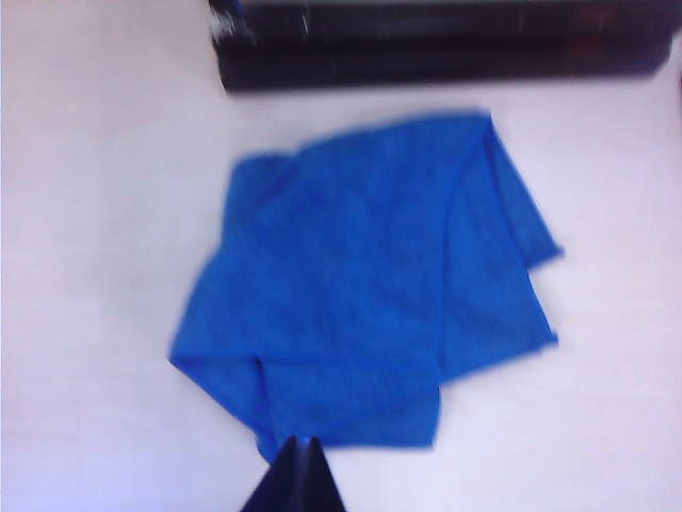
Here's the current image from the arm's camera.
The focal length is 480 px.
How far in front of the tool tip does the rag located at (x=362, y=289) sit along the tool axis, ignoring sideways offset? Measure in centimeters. about 17.7 centimetres
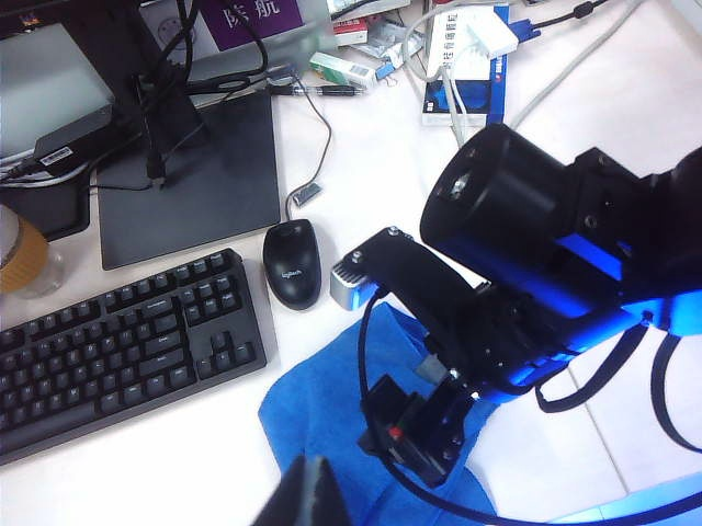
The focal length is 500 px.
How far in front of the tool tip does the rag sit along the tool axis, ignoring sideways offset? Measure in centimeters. about 27.7 centimetres
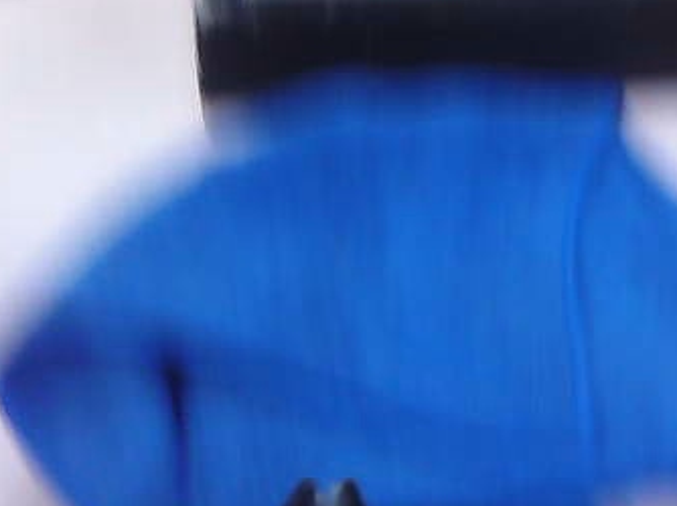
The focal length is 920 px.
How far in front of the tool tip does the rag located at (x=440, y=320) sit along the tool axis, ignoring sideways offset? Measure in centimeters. about 15.5 centimetres
